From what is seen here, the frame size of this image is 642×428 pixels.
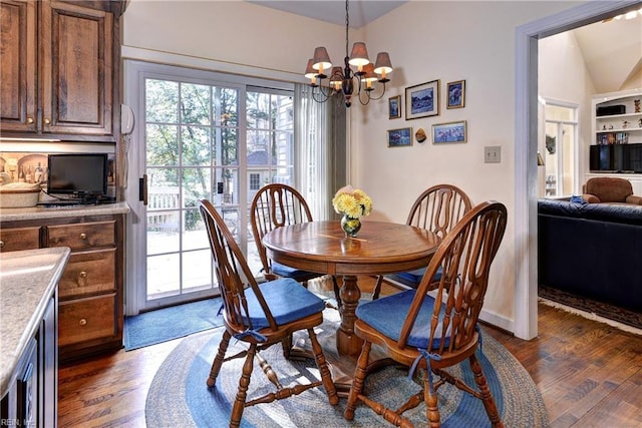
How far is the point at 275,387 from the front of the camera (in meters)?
1.96

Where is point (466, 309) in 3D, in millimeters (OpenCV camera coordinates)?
(561, 366, 1402)

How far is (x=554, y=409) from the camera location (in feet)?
5.81

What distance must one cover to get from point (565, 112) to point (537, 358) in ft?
20.3

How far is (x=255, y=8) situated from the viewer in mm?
3381

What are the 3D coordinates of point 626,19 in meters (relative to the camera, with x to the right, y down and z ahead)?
(4.66, -2.97, 5.57)

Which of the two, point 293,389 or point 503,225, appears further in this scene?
point 293,389

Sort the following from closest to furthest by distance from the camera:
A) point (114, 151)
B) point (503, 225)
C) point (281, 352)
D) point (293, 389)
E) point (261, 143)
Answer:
1. point (503, 225)
2. point (293, 389)
3. point (281, 352)
4. point (114, 151)
5. point (261, 143)

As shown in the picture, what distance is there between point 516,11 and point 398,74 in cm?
119

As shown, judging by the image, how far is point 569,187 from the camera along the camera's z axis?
6.97m

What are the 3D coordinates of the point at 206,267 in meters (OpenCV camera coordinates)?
(-1.06, 0.49, 3.37)

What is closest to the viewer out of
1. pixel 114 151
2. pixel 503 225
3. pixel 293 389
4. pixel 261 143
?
pixel 503 225

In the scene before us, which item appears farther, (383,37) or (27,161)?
(383,37)

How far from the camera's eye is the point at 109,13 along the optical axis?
247cm

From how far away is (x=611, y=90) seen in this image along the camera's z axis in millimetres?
6918

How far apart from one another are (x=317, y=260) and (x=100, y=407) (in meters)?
1.31

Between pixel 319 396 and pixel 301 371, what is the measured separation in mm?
271

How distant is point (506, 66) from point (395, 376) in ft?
7.31

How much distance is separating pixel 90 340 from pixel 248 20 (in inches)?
114

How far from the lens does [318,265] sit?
170 cm

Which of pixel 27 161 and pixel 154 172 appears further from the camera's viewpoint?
pixel 154 172

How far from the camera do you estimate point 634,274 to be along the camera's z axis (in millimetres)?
2859

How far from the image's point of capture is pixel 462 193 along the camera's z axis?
8.79 feet
